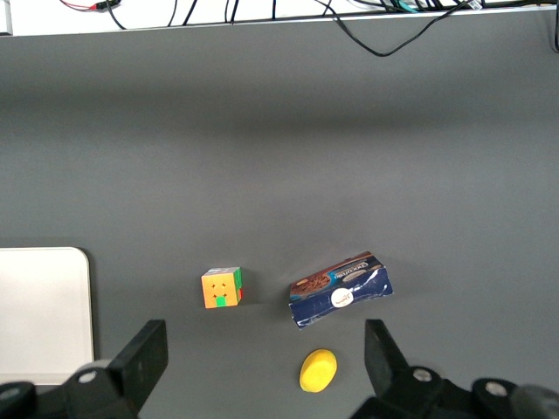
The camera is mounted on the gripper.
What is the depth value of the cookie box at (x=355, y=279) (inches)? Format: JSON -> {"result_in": 21.0}
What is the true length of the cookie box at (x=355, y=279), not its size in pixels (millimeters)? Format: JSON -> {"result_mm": 157}
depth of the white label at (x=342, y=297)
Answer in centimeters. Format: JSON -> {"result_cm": 52.5}
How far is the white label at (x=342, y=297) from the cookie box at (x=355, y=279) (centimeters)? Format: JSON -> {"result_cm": 3.4}
